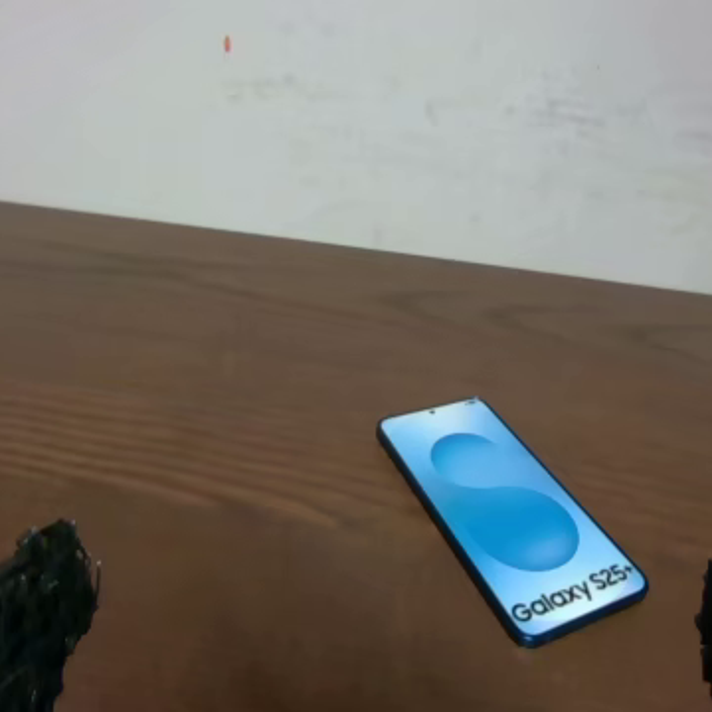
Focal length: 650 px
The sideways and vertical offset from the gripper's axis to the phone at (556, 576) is 75 millimeters right and 151 millimeters down.
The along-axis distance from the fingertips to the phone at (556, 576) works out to 152 millimeters.
